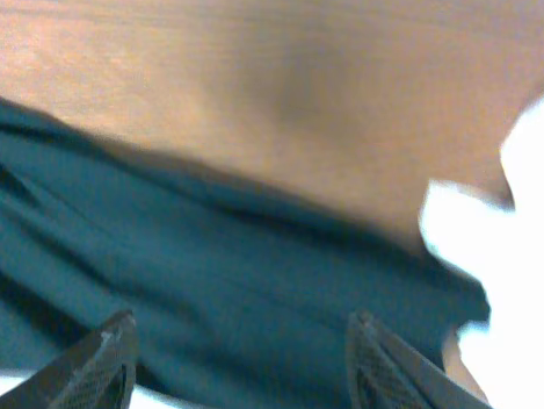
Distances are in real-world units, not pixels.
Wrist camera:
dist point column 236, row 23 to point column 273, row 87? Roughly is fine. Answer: About 5 centimetres apart.
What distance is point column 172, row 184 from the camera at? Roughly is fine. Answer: The depth is 23 centimetres.
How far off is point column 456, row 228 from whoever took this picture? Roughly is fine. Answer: Depth: 25 centimetres.
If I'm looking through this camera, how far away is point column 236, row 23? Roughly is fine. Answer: Approximately 23 centimetres.
